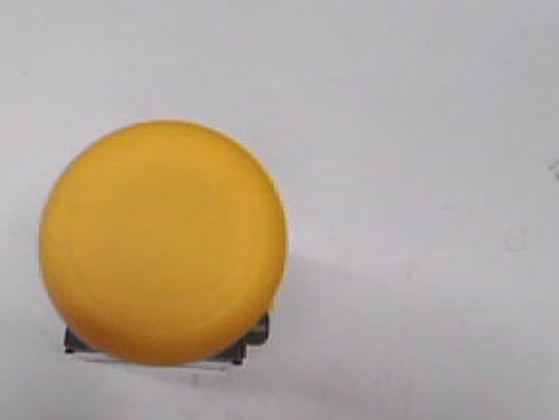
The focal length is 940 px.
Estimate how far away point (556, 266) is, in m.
0.229
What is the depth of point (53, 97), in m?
0.231
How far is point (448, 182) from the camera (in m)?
0.234
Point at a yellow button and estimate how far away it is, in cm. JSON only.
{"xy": [160, 232], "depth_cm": 14.5}
